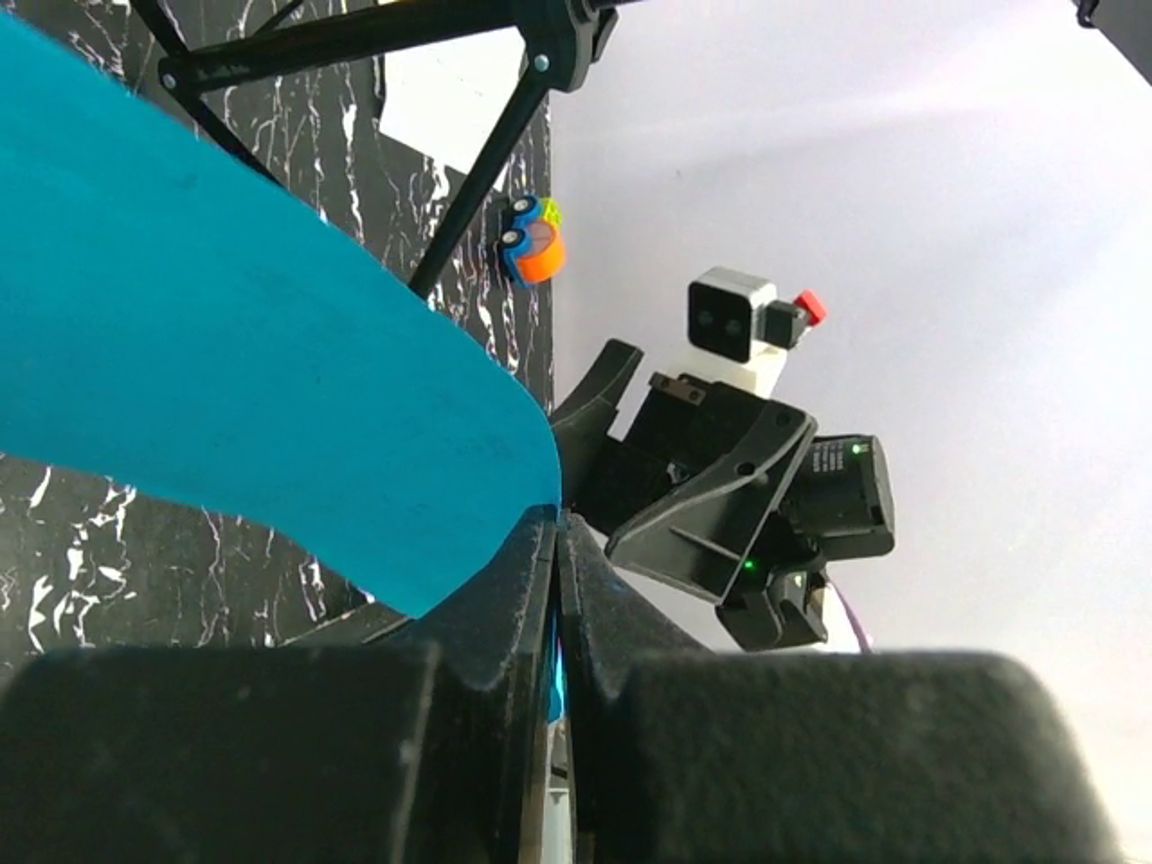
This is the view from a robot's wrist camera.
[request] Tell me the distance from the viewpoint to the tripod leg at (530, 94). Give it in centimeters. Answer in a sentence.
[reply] Seen from the camera, the tripod leg at (530, 94) lies at a depth of 29.7 cm.
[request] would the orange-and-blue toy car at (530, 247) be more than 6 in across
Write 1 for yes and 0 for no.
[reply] 0
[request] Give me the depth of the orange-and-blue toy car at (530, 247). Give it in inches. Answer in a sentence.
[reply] The distance between the lens and the orange-and-blue toy car at (530, 247) is 28.6 in.
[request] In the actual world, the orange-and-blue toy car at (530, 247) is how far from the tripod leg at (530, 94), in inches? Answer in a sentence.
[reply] Taking depth into account, the orange-and-blue toy car at (530, 247) and the tripod leg at (530, 94) are 17.1 in apart.
